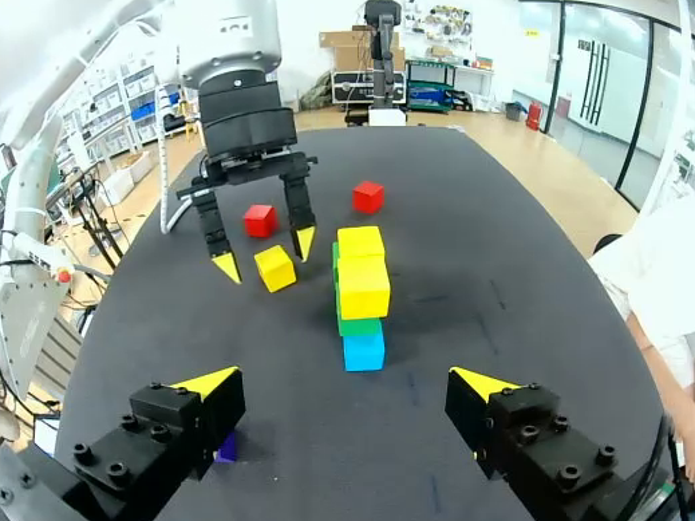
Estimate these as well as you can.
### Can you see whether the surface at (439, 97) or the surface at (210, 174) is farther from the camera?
The surface at (439, 97)

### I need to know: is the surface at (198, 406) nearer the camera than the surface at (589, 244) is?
Yes

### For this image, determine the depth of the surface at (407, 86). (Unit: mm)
Approximately 3170 mm

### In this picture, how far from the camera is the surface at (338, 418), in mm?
Approximately 188 mm

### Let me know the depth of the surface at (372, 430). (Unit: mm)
Approximately 179 mm

